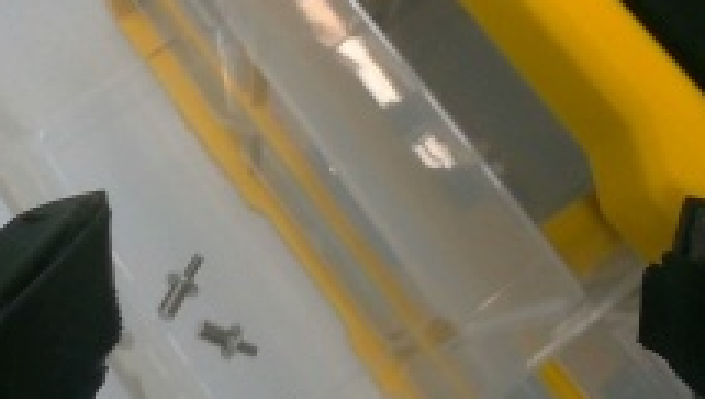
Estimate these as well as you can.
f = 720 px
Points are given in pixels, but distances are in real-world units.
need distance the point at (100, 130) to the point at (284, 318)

15.5 cm

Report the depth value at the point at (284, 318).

40.3 cm

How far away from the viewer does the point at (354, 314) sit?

38.6 cm

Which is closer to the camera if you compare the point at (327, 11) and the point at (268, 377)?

The point at (327, 11)

